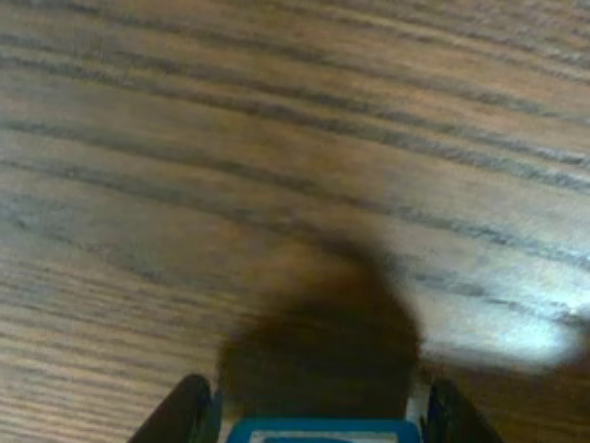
> The spot at pixel (471, 37) — depth, in inches?
Roughly 3.2 inches from the viewpoint.
> Tell me the distance from the viewpoint to the spot at pixel (147, 113). In inches, please.
It's 3.4 inches away.
> Where along the depth axis is the spot at pixel (264, 122), counting from the camera, in inches?
Roughly 3.4 inches from the viewpoint.
> If I'm looking through this camera, how far away is the spot at pixel (513, 140), in inches?
Somewhere near 3.4 inches.
> How far is the spot at pixel (532, 186) located from the spot at pixel (264, 122), in inches?
Close to 1.6 inches.
> The spot at pixel (235, 295) is how far from the camera, in inches?
Maybe 3.8 inches.
